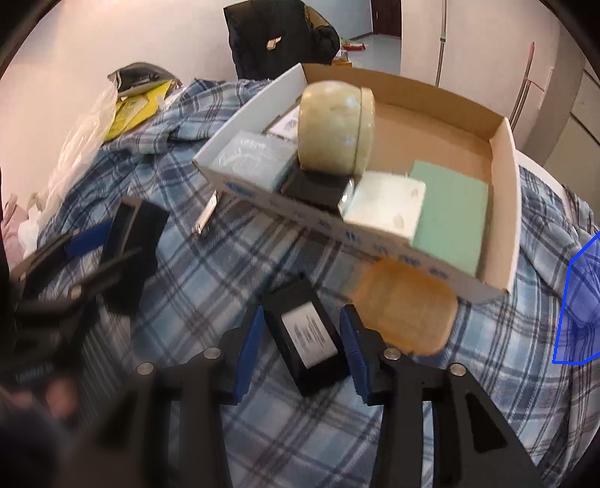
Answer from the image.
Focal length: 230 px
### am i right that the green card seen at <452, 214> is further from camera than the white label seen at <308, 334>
Yes

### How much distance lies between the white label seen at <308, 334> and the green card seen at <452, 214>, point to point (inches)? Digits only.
5.1

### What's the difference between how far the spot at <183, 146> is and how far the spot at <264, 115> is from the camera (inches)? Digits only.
1.4

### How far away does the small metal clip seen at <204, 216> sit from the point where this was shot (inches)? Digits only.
7.2

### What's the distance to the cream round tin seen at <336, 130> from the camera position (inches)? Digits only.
4.9

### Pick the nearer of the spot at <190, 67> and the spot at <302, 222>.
spot at <302, 222>

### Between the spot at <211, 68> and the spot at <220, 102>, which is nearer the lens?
spot at <220, 102>

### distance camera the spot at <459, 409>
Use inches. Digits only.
1.7

